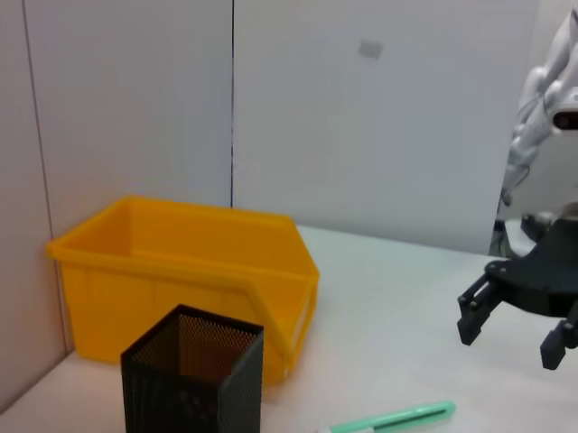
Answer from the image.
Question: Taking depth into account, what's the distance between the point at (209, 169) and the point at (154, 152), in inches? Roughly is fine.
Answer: 6 in.

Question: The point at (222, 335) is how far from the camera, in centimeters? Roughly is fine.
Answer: 41 cm.

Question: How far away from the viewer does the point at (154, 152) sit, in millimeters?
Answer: 640 mm.

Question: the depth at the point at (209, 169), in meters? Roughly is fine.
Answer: 0.79 m.

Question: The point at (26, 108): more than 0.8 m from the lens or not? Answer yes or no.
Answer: No.

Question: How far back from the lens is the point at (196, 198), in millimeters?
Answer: 766 mm.

